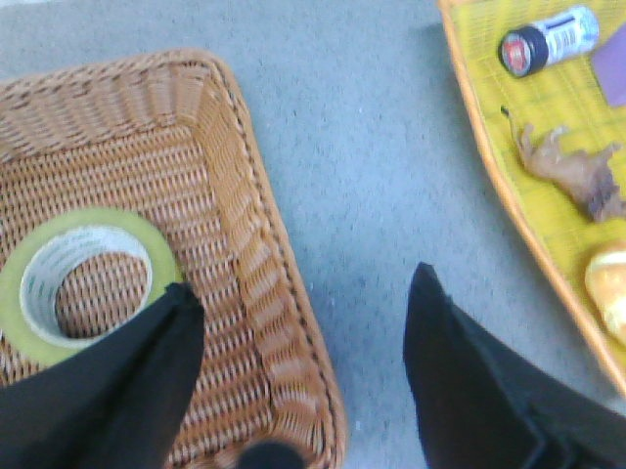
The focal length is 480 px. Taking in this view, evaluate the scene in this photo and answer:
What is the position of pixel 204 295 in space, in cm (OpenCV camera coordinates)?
(-8.4, 6.4, 36.9)

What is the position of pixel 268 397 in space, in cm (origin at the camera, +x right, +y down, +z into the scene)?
(-3.2, 13.2, 34.4)

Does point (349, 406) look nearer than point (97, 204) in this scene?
Yes

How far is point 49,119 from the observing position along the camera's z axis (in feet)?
1.270

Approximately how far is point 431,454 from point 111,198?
0.355 meters

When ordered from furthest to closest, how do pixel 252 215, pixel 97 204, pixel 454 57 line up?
pixel 454 57
pixel 97 204
pixel 252 215

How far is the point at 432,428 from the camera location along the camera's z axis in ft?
0.327

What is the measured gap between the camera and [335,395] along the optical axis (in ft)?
0.978

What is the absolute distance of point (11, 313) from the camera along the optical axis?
11.92 inches

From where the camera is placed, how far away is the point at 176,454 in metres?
0.318

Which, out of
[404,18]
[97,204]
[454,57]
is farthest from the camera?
[404,18]

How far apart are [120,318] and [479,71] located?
40.1 centimetres

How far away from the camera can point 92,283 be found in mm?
364

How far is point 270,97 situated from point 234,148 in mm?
112

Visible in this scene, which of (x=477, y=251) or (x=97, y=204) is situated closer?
(x=97, y=204)

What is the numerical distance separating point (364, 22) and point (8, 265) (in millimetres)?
405

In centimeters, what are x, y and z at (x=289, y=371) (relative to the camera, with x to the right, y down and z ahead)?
(-1.7, 10.9, 33.0)

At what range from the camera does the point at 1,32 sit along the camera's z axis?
464mm

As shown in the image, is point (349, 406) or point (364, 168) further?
point (364, 168)

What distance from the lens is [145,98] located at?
40.2 cm

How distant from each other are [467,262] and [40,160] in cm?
36.9

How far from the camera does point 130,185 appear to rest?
40.0 centimetres

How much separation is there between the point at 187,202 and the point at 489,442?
0.352 metres
